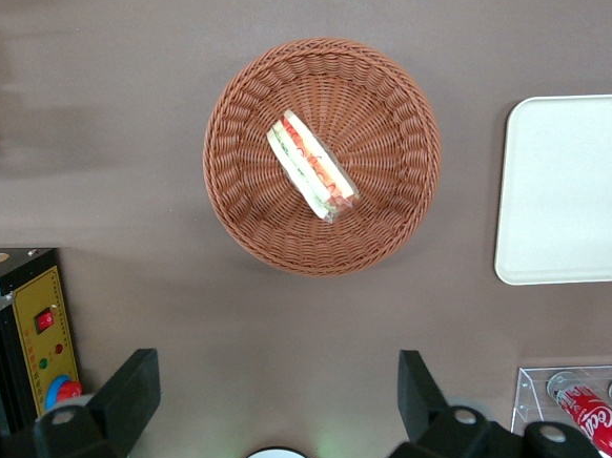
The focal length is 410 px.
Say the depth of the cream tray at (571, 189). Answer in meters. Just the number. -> 0.565
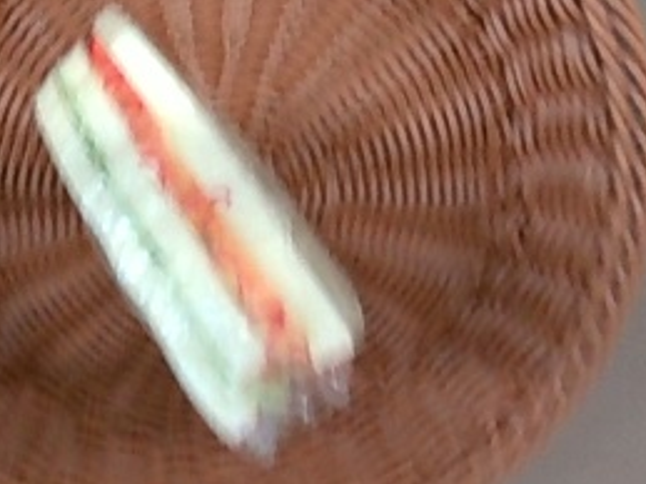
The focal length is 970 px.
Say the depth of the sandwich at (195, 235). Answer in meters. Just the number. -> 0.292
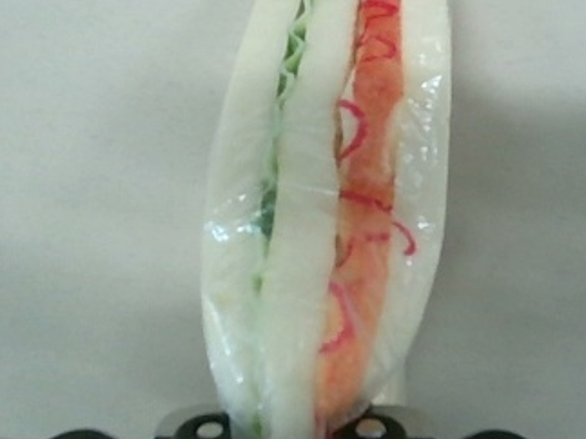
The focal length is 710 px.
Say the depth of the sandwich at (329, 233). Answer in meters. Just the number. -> 0.139
